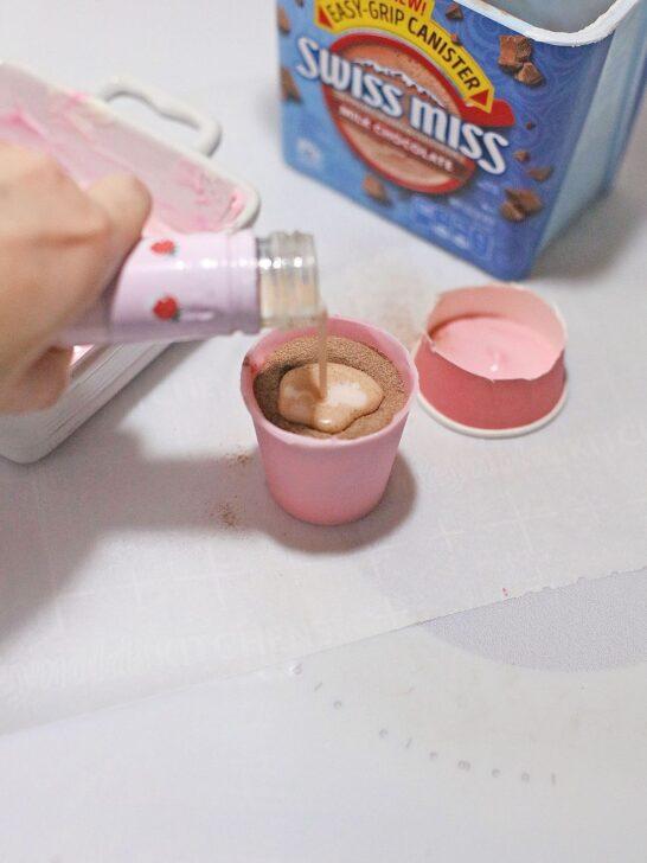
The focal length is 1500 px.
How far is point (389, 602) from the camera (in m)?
0.67
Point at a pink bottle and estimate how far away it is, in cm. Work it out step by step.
Position in the image: (206, 291)
Endpoints: (62, 336), (315, 269)
Size in pixels = √((315 - 62)² + (336 - 269)²) = 262 px
Physical size ≈ 10.1 cm
Distance = focal length · physical size / size in pixels = 1500 · 10.1 / 262 = 57.8 cm
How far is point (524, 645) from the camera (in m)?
0.66
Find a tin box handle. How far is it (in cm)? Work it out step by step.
Position in the image: (166, 109)
Endpoints: (108, 81), (219, 138)
Size in pixels = √((219 - 108)² + (138 - 81)²) = 125 px
Physical size ≈ 6.4 cm
Distance = focal length · physical size / size in pixels = 1500 · 6.4 / 125 = 76.8 cm
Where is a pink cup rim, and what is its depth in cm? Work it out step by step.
Position in the image: (326, 441)
Endpoints: (245, 398), (416, 379)
Size in pixels = √((416 - 245)² + (398 - 379)²) = 172 px
Physical size ≈ 7.2 cm
Distance = focal length · physical size / size in pixels = 1500 · 7.2 / 172 = 62.8 cm
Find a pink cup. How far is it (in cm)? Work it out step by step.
Position in the image: (332, 460)
Endpoints: (320, 522), (341, 318)
Size in pixels = √((341 - 320)² + (522 - 318)²) = 205 px
Physical size ≈ 8.9 cm
Distance = focal length · physical size / size in pixels = 1500 · 8.9 / 205 = 65.1 cm
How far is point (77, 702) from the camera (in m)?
0.64
